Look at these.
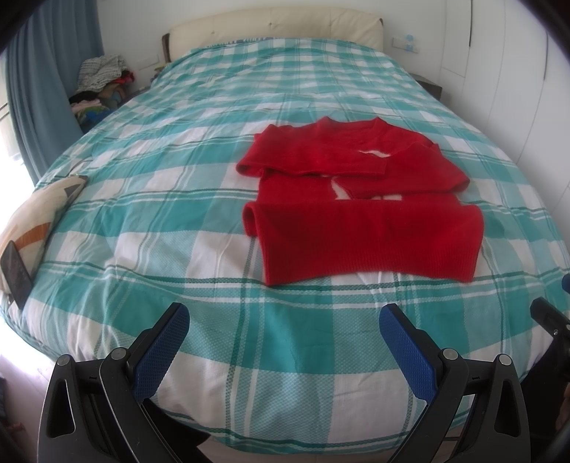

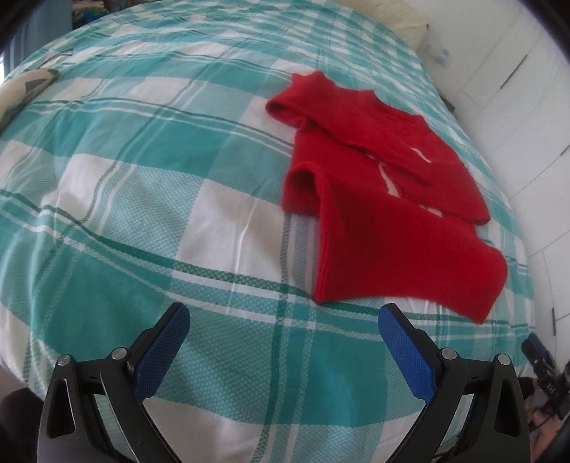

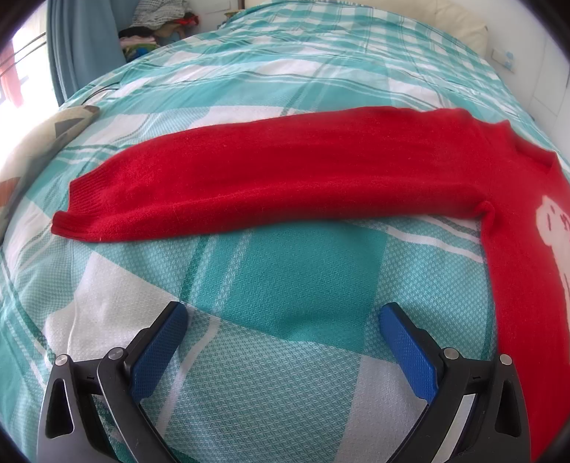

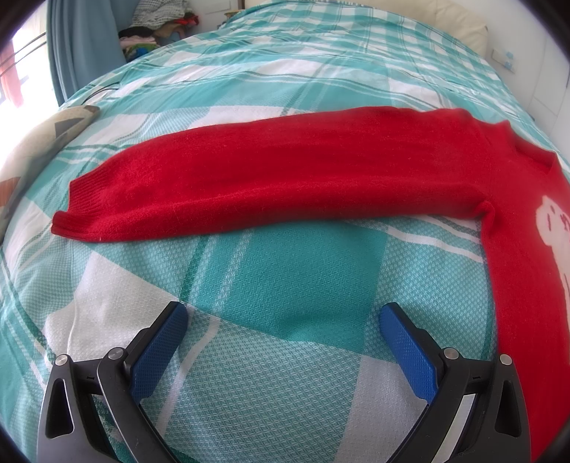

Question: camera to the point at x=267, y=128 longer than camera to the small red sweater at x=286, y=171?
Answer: yes

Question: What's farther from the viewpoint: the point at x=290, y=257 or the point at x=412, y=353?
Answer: point at x=290, y=257

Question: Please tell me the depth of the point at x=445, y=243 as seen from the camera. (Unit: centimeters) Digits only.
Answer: 10.7

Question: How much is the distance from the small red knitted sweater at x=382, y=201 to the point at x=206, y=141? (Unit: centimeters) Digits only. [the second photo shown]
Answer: 17.8

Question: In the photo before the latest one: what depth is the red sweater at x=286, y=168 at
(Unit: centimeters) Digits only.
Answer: 13.3

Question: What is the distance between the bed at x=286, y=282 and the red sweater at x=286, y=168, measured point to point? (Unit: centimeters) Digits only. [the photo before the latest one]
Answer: 7.1

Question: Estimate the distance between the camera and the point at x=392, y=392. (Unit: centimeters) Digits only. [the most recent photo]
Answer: 6.9

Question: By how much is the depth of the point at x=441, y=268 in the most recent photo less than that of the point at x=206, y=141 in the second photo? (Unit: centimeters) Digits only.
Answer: 10.6

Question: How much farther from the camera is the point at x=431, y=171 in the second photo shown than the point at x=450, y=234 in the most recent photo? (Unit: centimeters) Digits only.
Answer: 19.4

